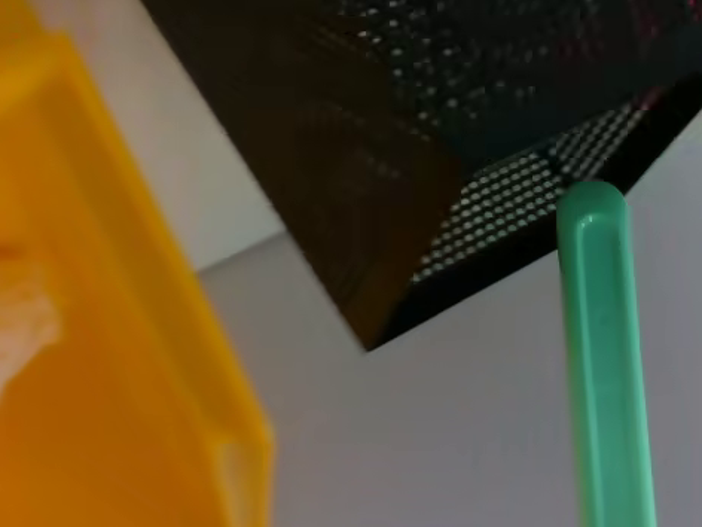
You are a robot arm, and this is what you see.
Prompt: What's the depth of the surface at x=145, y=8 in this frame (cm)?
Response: It's about 22.3cm away.

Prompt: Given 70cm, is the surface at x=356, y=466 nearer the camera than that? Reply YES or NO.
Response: YES

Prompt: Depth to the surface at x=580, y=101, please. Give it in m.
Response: Its depth is about 0.144m.

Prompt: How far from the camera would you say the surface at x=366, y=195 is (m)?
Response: It's about 0.162m away.

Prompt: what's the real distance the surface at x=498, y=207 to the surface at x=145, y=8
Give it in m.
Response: Looks like 0.100m.

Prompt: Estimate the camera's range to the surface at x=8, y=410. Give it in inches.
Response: 12.6in from the camera.

